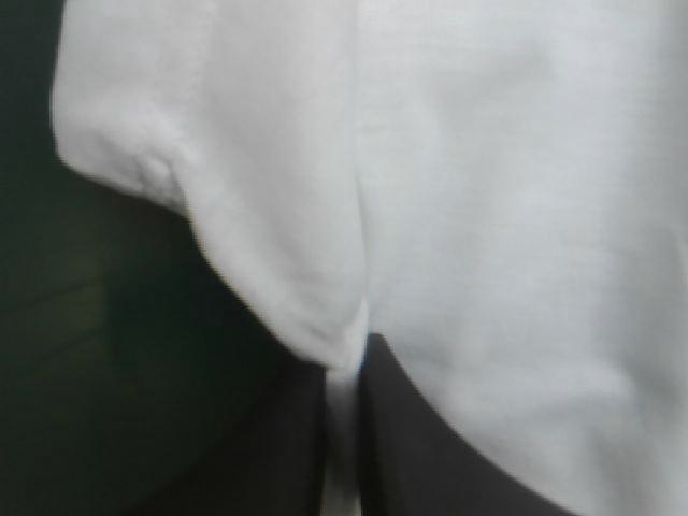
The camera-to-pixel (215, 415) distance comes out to 125mm.
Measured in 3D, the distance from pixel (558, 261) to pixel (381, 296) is 46mm.
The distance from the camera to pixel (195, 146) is 116mm.
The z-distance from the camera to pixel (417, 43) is 123mm.
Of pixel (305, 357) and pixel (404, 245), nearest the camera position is pixel (305, 357).
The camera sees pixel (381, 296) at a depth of 124mm.
